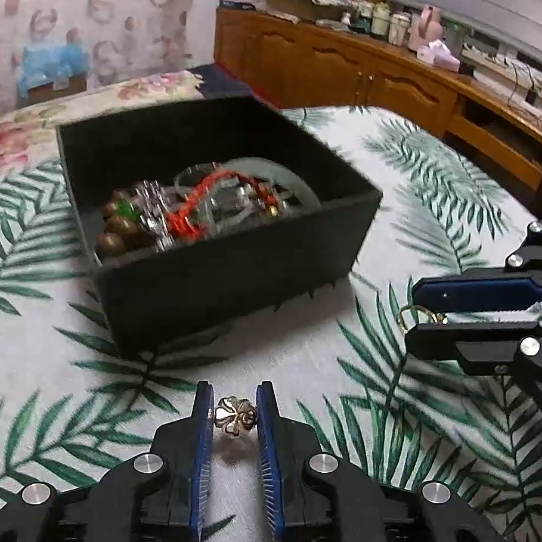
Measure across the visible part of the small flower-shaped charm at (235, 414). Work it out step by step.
Actual size ≈ 1.5 cm
Endpoints: (233, 438), (237, 397)
Size in the image = √((237 − 233)² + (438 − 397)²) = 41 px
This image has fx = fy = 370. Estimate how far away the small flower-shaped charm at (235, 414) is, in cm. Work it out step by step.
Distance from the camera = focal length × actual size ÷ size in the image = 370 × 1.5 ÷ 41 = 13.5 cm
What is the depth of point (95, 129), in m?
0.184
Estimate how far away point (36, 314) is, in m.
0.163
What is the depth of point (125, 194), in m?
0.203
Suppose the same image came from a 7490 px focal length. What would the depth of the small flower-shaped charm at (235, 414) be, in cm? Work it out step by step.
Distance from the camera = focal length × actual size ÷ size in the image = 7490 × 1.5 ÷ 41 = 274.0 cm
